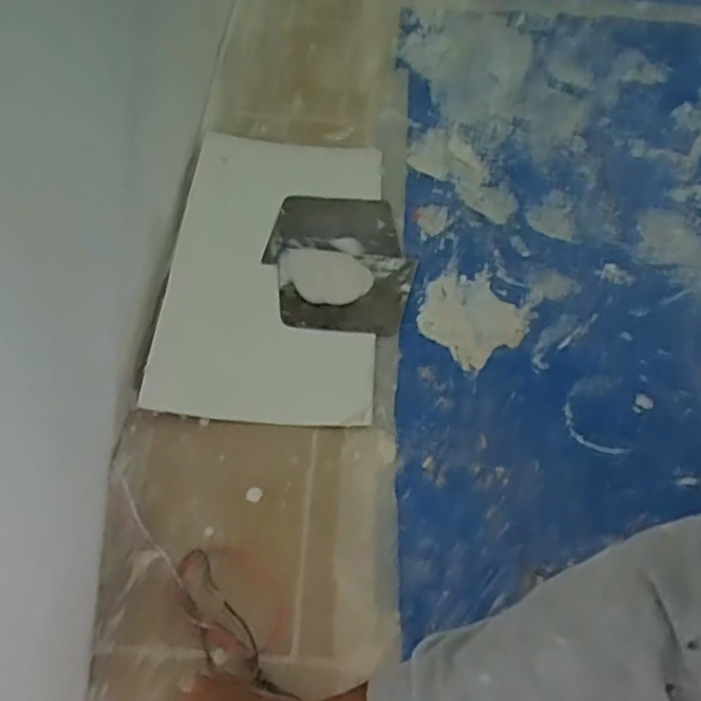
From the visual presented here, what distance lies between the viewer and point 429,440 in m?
0.624

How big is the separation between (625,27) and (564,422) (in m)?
0.665

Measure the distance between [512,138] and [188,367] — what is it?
1.593 feet

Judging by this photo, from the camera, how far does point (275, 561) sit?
0.563 m

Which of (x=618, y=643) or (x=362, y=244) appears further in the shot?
(x=362, y=244)

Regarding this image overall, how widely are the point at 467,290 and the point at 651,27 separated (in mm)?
586

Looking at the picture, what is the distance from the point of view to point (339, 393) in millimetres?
640

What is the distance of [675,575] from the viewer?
329 millimetres

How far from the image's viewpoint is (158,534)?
22.46 inches

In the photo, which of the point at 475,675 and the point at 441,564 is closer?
the point at 475,675

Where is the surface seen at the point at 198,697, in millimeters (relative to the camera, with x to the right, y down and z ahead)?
(-93, 214, 430)

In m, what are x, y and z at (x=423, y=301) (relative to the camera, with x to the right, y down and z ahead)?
(0.074, -0.050, 0.710)

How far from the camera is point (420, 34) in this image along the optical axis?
0.966 m

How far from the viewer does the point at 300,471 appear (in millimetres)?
604

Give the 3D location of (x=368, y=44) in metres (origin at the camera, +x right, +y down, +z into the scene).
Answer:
(0.024, -0.405, 0.924)

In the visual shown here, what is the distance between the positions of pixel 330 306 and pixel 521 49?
1.642 ft

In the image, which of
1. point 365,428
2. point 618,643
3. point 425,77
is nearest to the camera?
point 618,643

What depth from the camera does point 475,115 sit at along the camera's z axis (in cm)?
86.4

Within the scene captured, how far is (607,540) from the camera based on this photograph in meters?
0.581

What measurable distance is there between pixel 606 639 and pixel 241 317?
1.449 ft

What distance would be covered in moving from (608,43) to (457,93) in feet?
0.859

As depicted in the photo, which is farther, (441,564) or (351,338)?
(351,338)

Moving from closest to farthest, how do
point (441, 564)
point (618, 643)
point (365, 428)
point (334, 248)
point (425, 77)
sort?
point (618, 643) < point (441, 564) < point (365, 428) < point (334, 248) < point (425, 77)
